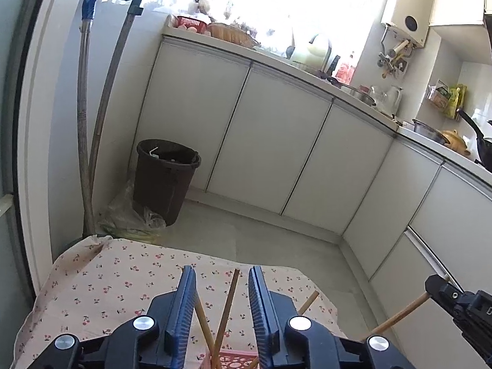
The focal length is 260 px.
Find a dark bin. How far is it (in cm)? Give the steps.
Position in the image: (163, 177)
Endpoints: (136, 168), (186, 190)
Apparent size = √((186 - 136)² + (190 - 168)²) = 55 px
True size ≈ 21.1 cm
Depth = focal length · true size / apparent size = 260 · 21.1 / 55 = 99.7 cm
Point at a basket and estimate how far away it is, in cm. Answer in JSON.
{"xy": [182, 20], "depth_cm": 93.8}
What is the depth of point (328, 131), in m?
1.097
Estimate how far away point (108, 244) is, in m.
0.510
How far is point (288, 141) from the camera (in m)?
1.125
